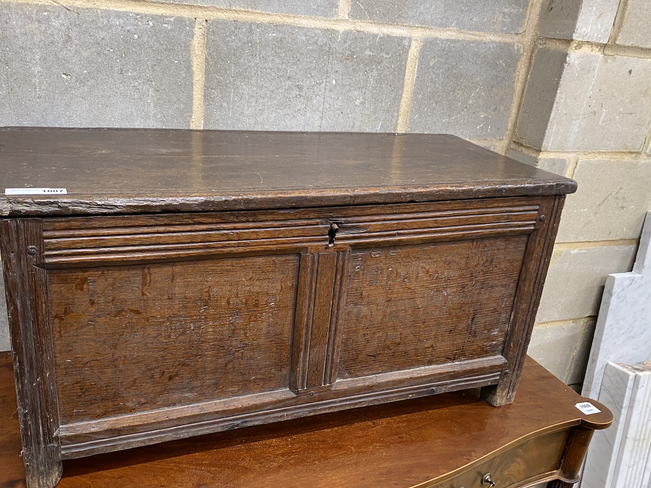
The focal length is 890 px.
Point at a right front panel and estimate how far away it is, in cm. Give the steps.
Pixel: (429, 303)
Endpoints: (341, 336), (522, 262)
Apparent span = √((522 − 341)² + (336 − 262)²) = 196 px
True span ≈ 31.2 cm
Depth = focal length × true span ÷ apparent span = 890 × 31.2 ÷ 196 = 141.7 cm
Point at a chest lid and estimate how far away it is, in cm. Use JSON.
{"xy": [240, 171], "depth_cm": 131.5}
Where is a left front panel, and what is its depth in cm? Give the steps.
Pixel: (170, 334)
Endpoints: (56, 353), (294, 313)
Apparent span = √((294 − 56)² + (353 − 313)²) = 241 px
True span ≈ 34.3 cm
Depth = focal length × true span ÷ apparent span = 890 × 34.3 ÷ 241 = 126.7 cm
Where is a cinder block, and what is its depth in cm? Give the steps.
Pixel: (301, 78)
Endpoints: (206, 74), (402, 82)
Apparent span = √((402 − 206)² + (82 − 74)²) = 196 px
True span ≈ 36.5 cm
Depth = focal length × true span ÷ apparent span = 890 × 36.5 ÷ 196 = 165.7 cm
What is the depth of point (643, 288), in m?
2.04
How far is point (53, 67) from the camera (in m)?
1.48
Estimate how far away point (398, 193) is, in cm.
128.8
